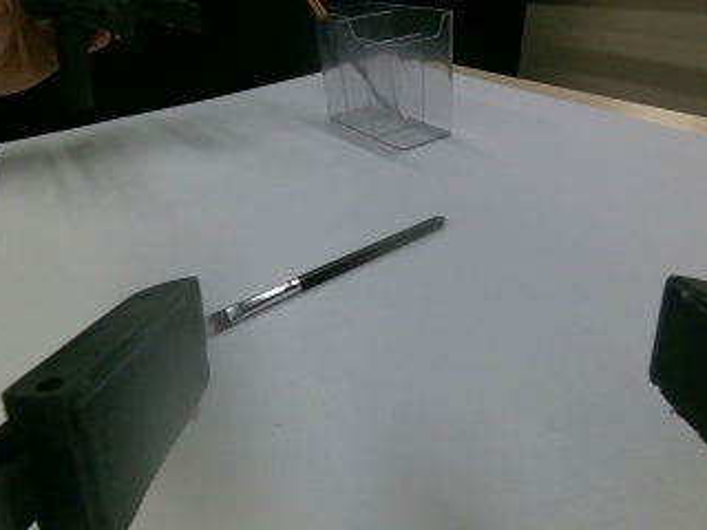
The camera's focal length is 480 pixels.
What is the depth value of the spot at (219, 107)?
56.7 cm
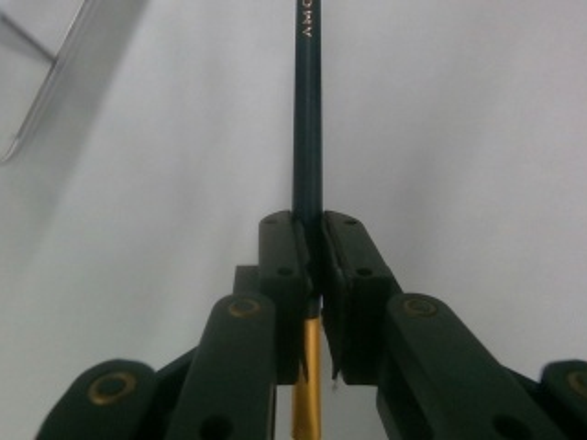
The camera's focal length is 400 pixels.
What is the depth value of the spot at (411, 132)?
15.7 cm
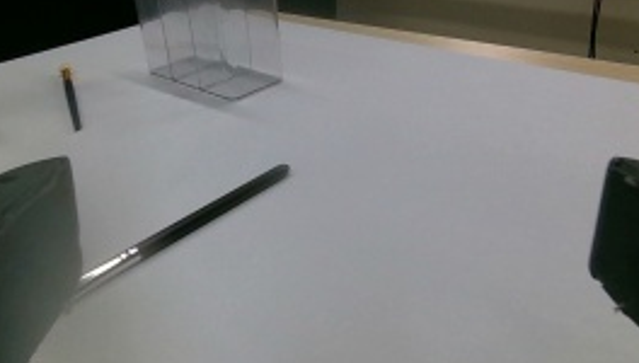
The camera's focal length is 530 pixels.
What is the depth value of the spot at (606, 22)?
136.5 cm
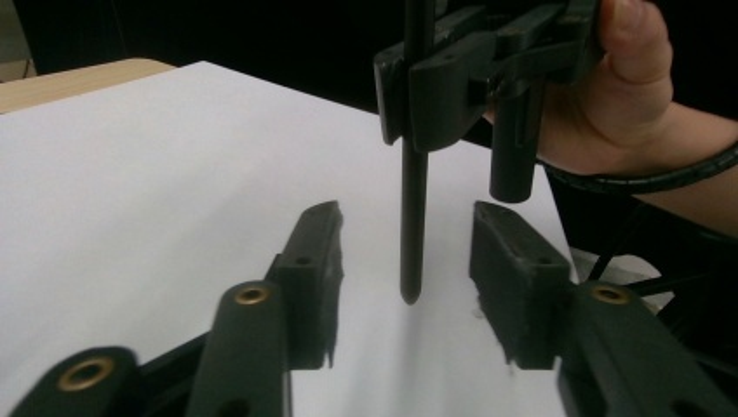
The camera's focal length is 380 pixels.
What is the depth value of the spot at (192, 214)?
26.7 cm
